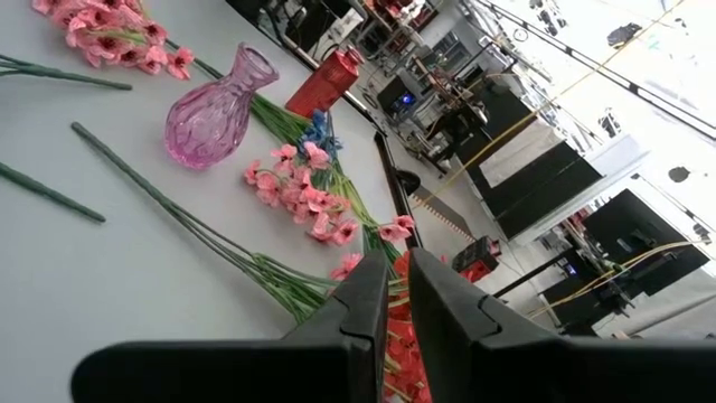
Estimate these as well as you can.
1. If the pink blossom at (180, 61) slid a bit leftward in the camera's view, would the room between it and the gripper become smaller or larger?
larger
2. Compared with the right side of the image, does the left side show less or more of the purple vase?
more
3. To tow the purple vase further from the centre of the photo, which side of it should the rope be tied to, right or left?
left
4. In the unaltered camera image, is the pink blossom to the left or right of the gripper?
left
